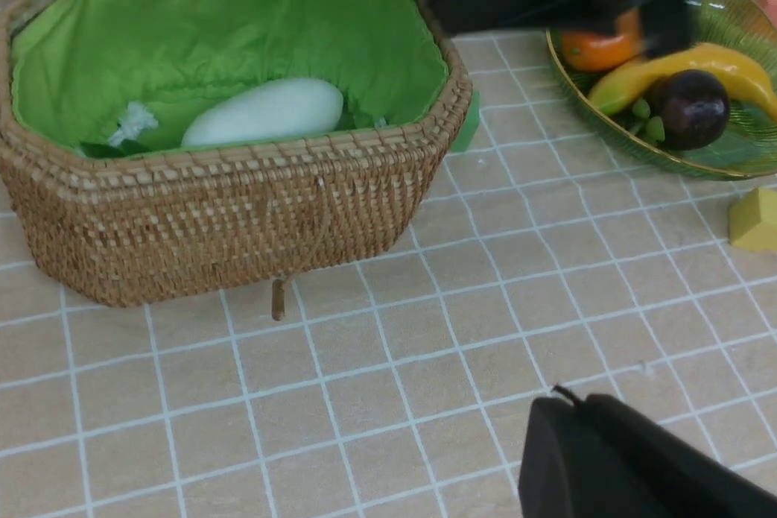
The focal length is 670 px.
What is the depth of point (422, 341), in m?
0.453
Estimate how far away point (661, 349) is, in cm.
47.8
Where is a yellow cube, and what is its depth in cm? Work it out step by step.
Pixel: (756, 215)
Edge pixels: (756, 188), (756, 250)
Apparent size = 250 - 188 = 62 px
Real size ≈ 4.9 cm
Distance = focal length * real size / apparent size = 670 * 4.9 / 62 = 53.0 cm
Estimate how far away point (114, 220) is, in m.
0.331
